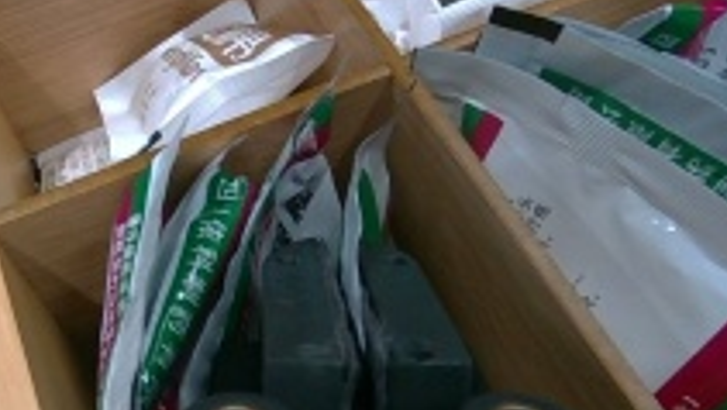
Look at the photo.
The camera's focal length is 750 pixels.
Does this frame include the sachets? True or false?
True.

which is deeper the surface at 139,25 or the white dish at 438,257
No white dish in view.

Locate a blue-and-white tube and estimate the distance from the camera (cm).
Not in frame.

